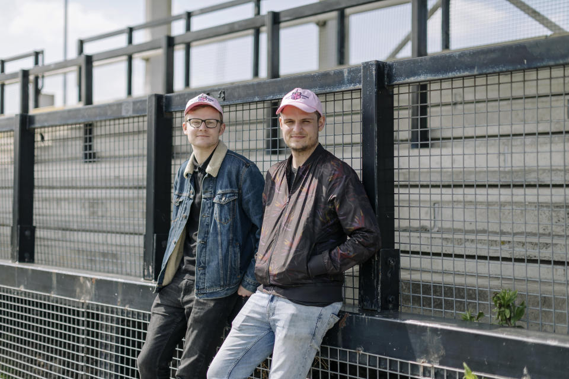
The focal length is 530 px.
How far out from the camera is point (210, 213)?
3.52 meters

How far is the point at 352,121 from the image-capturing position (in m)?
3.30

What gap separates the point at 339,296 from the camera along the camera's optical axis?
3037mm

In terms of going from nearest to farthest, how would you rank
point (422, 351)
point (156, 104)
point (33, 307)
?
point (422, 351), point (156, 104), point (33, 307)

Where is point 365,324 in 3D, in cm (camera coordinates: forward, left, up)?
(315, -48, -80)

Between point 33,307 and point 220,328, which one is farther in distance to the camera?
point 33,307

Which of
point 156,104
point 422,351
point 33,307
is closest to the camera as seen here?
point 422,351

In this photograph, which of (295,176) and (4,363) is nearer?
(295,176)

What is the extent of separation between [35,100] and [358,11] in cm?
468

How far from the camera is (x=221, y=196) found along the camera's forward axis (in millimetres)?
3506

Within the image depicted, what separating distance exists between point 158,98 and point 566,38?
2.99 m

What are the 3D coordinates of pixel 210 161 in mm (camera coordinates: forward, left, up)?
(3557, 496, 185)

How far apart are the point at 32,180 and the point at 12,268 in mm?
925

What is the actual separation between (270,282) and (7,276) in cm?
373

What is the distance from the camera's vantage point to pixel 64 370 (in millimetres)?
4957

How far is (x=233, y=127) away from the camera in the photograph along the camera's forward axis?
19.0ft

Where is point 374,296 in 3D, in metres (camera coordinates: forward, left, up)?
(3.24, -0.55, -0.65)

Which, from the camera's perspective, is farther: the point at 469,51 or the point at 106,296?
the point at 106,296

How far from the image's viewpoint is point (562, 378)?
8.44 feet

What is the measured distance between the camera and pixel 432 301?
3125 millimetres

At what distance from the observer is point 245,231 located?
356 cm

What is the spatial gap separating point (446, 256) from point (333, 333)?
2256 mm

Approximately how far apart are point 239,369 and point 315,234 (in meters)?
0.92
